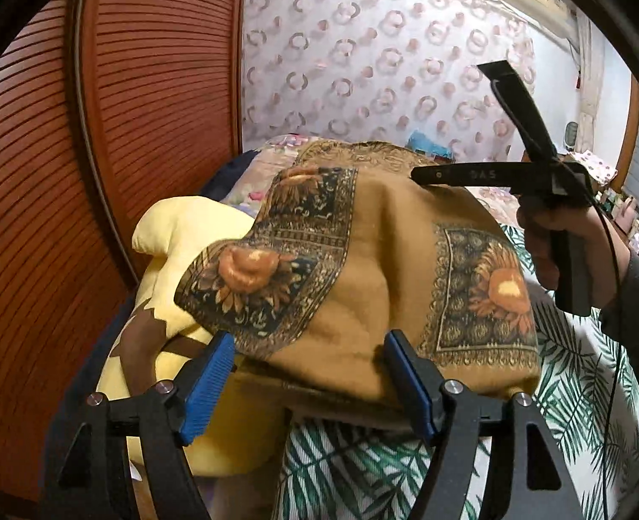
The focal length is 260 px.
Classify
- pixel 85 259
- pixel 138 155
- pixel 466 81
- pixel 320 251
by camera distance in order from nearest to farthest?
pixel 320 251, pixel 85 259, pixel 138 155, pixel 466 81

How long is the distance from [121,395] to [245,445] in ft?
0.411

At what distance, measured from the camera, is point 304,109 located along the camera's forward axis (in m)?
1.687

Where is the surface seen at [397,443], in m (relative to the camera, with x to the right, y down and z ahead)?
(0.042, 0.095, 0.108)

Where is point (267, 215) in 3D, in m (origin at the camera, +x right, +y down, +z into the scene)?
(-0.037, -0.032, 0.183)

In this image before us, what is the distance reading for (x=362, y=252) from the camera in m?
0.151

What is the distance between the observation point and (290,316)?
0.121m

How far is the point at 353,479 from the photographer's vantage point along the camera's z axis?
9.4cm

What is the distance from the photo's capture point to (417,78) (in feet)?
4.640

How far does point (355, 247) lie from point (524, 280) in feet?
0.361

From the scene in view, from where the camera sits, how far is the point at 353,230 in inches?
6.26

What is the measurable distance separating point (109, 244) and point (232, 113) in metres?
0.720

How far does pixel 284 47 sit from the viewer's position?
138.7 cm

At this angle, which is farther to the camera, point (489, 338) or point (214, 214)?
point (214, 214)

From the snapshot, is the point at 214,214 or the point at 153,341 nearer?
the point at 153,341

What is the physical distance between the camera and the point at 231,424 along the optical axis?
17.8 cm

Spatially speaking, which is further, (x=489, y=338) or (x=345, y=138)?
(x=345, y=138)

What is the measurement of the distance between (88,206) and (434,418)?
1.984 feet

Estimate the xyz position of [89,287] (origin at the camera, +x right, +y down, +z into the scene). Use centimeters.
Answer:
(-48.7, 5.2, 39.4)

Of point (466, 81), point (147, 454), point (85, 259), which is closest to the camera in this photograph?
point (147, 454)

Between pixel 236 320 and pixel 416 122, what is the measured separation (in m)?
1.960

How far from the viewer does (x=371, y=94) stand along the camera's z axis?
1548mm

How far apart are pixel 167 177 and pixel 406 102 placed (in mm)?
1651
